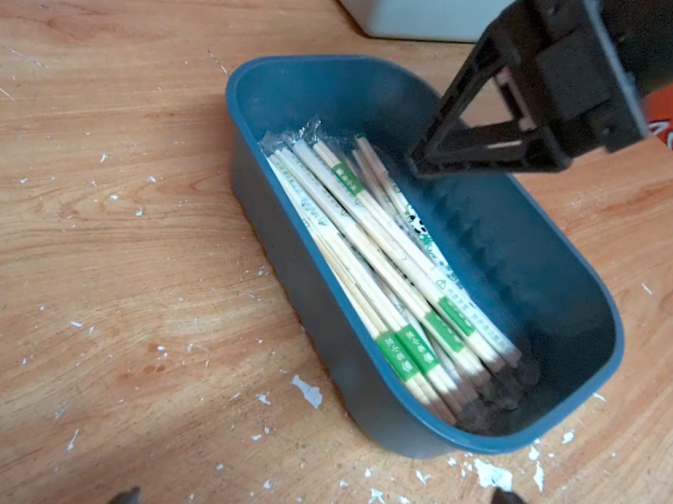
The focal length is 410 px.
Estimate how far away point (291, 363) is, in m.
0.23
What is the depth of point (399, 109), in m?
0.32
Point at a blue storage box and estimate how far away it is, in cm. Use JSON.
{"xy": [527, 277], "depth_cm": 27.2}
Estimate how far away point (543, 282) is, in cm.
26.4
